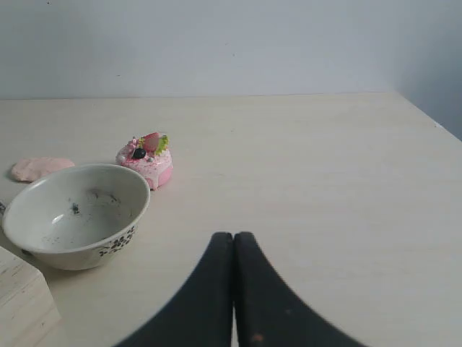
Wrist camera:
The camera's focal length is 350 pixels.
Ignoring sideways offset, the bowl at pixel (x=76, y=212) is ahead of the fingertips along the approach axis by twenty-three centimetres.
Compared with the fingertips, the bowl at pixel (x=76, y=212) sits off to the side by sixteen centimetres to the left.
